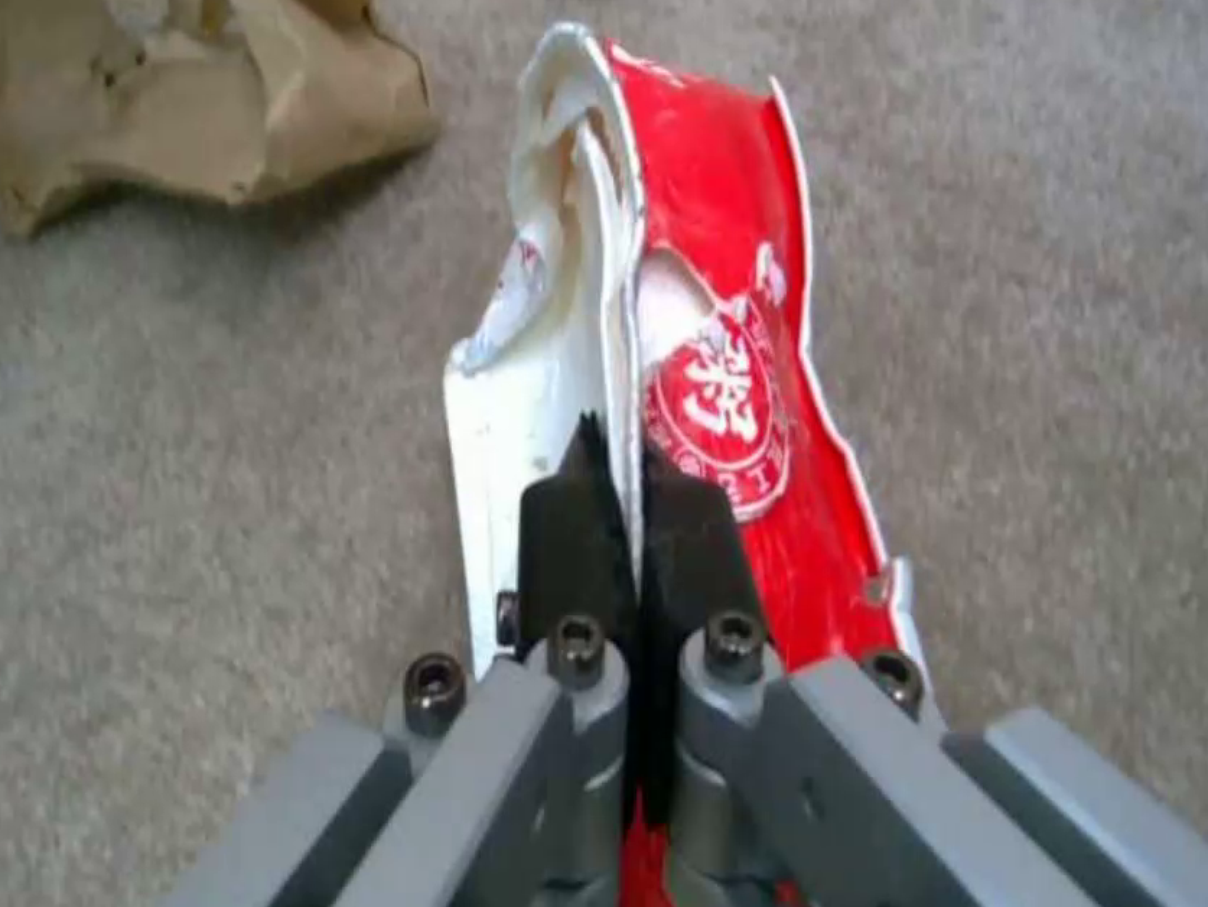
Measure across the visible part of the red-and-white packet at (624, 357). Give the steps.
Actual size ≈ 8.5 cm
Edge pixels: (445, 377), (808, 338)
Size in pixels = √((808 - 445)² + (377 - 338)²) = 365 px
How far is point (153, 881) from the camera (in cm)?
14.5
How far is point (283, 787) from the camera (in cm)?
7.0
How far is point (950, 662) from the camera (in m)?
0.157
